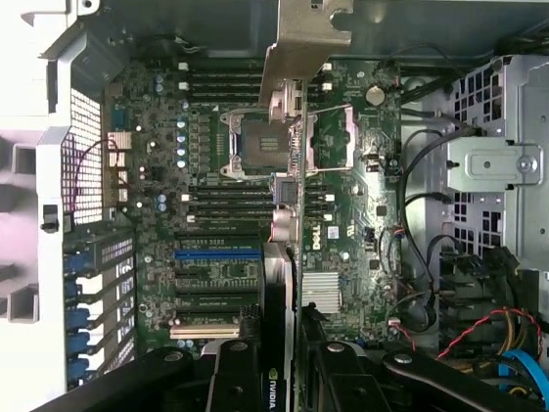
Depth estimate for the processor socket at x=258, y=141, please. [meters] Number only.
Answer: 0.407
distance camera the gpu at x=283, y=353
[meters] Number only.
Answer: 0.135
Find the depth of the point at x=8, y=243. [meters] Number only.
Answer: 0.410
